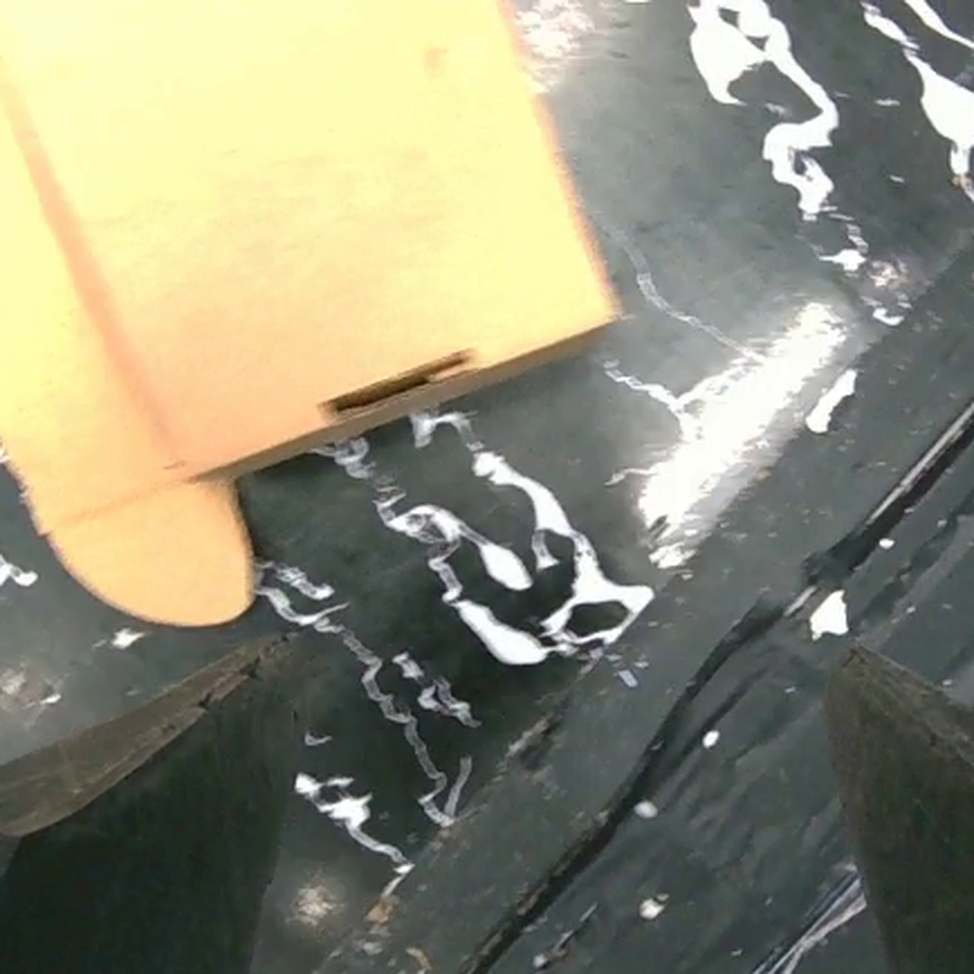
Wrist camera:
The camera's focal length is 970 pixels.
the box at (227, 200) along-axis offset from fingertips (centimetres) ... 8.2
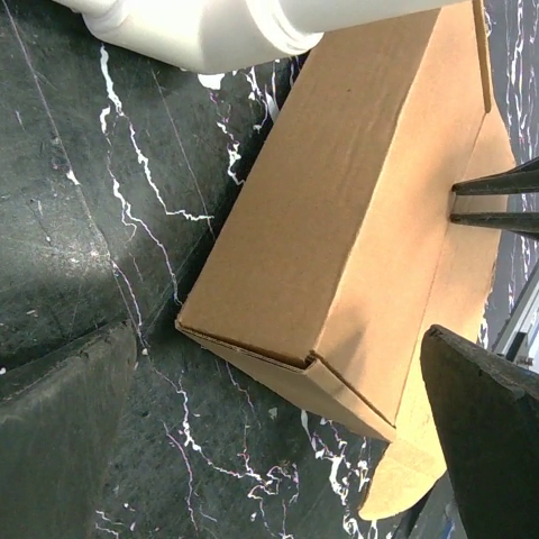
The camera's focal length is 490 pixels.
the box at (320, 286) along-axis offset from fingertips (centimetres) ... 0.7
